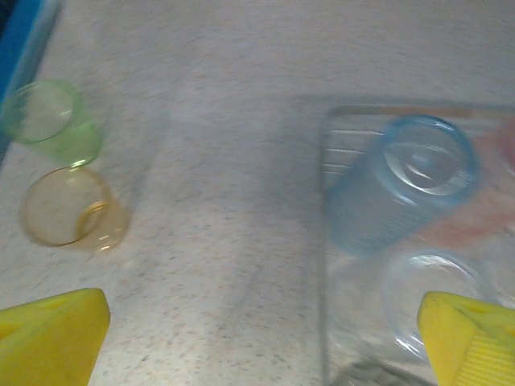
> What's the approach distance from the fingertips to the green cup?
roughly 27.7 cm
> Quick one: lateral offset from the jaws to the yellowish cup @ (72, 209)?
20.7 cm to the left
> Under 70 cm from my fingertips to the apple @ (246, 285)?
not visible
